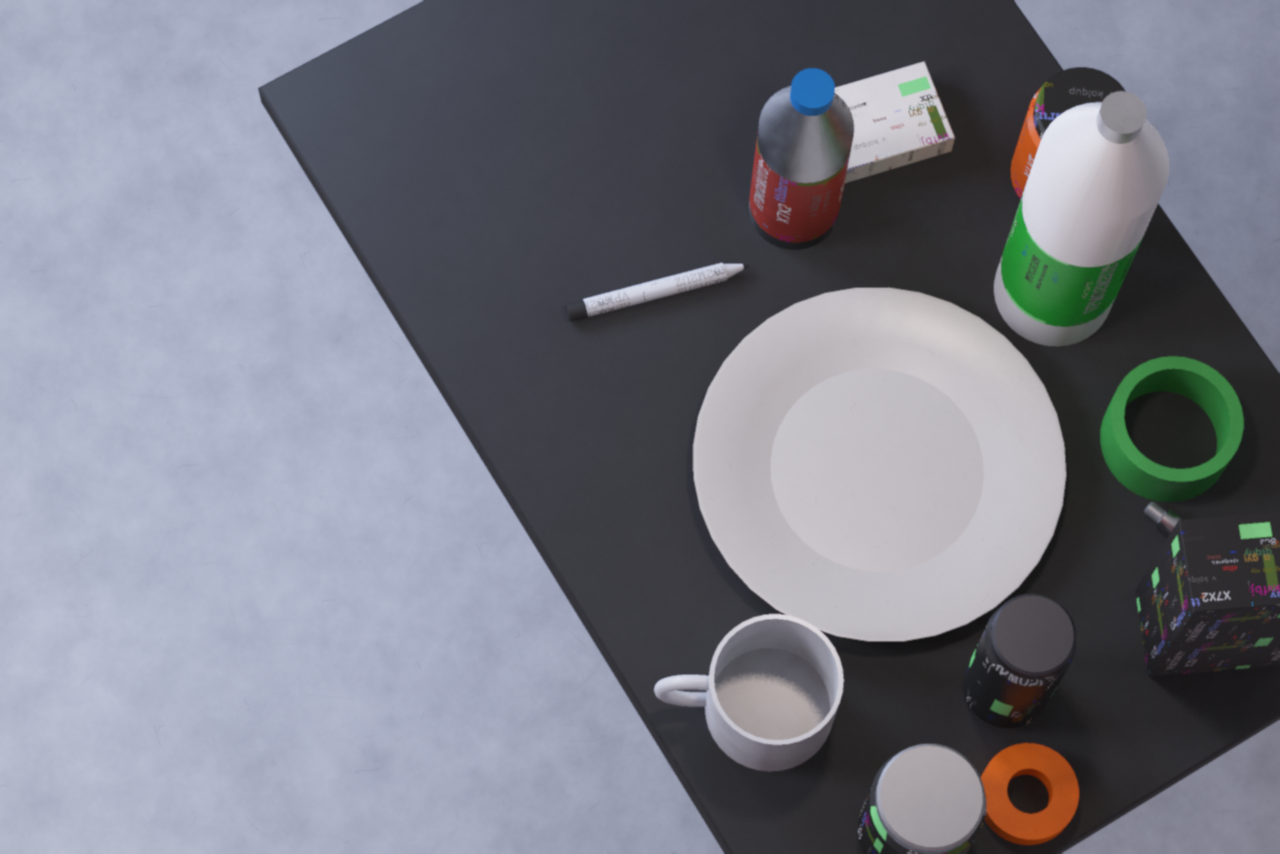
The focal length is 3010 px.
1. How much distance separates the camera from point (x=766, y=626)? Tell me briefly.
I'd say 2.07 meters.
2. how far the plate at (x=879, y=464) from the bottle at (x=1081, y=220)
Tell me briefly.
I'd say 0.27 meters.
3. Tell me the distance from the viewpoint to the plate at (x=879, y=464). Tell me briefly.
The depth is 2.18 meters.
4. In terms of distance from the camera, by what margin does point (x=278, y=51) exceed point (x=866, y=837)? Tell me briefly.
About 1.19 meters.
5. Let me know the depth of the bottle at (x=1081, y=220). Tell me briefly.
Estimated at 2.00 meters.
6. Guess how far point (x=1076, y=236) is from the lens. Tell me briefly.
2.02 meters or so.
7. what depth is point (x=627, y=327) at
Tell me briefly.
Roughly 2.21 meters from the viewpoint.
